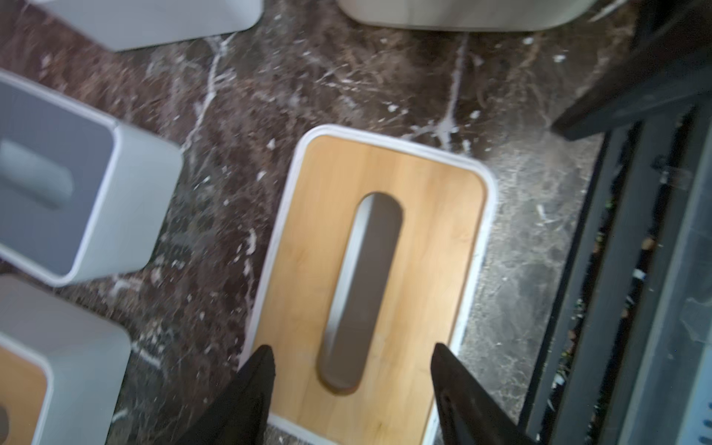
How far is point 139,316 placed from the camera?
0.242 metres

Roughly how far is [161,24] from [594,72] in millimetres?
351

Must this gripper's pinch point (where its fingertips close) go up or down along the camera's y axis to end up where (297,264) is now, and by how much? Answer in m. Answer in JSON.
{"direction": "up", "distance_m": 0.022}

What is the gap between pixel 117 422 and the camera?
24.1 cm

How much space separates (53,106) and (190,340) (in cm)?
20.8

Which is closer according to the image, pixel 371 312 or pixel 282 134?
pixel 371 312

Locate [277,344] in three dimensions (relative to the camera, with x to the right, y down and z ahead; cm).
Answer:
(-4.6, 7.6, 15.8)

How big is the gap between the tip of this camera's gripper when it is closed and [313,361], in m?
0.070

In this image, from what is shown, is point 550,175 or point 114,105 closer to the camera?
point 550,175

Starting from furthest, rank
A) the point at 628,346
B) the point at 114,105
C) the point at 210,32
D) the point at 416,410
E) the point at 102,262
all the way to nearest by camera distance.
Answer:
the point at 114,105 → the point at 210,32 → the point at 102,262 → the point at 628,346 → the point at 416,410

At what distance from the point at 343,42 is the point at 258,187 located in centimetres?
14.2

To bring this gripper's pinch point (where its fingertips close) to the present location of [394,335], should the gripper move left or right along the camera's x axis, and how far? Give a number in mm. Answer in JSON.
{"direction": "right", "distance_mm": 26}

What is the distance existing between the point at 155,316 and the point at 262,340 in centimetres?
15.3

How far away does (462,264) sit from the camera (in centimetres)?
14.3

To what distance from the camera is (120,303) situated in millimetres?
246

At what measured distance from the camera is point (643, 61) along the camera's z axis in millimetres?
56

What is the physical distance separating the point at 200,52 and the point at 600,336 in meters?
0.405

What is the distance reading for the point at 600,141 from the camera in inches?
7.34

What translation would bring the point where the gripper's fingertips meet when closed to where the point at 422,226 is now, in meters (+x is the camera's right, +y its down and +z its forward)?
(0.043, -0.045, 0.052)

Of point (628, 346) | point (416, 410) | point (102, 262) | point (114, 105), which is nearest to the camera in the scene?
point (416, 410)

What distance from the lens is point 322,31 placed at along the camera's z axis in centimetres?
22.3

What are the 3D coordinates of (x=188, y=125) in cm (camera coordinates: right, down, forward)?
(-15.5, -8.1, 24.1)

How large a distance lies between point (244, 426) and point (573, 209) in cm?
23.7

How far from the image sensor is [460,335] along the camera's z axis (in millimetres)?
144

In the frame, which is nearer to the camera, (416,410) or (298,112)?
(416,410)

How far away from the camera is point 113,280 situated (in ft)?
0.815

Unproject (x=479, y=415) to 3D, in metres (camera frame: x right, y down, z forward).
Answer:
(0.032, 0.047, 0.062)
